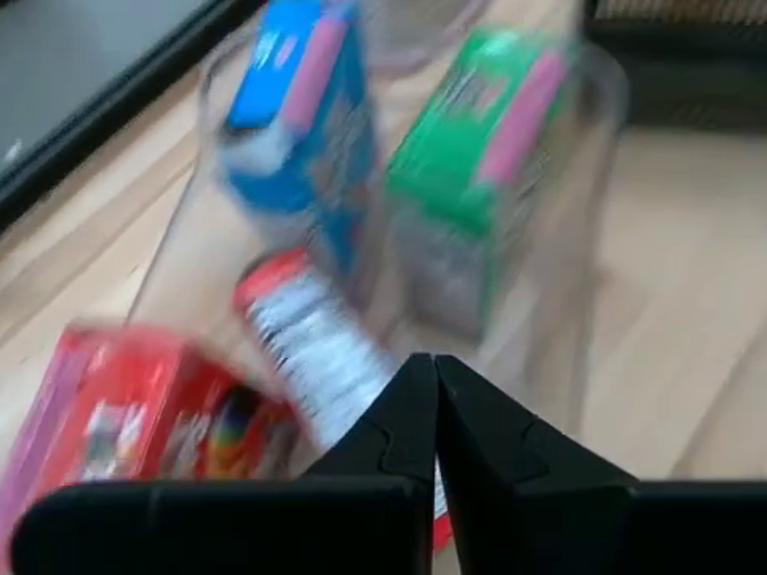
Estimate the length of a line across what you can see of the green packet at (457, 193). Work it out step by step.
Real span ≈ 12.5 cm
Opposite edges: (413, 308), (519, 33)
Span in pixels = √((519 − 413)² + (308 − 33)²) = 295 px
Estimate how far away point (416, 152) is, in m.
0.164
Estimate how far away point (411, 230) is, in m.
0.186
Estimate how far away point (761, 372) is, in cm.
24.5
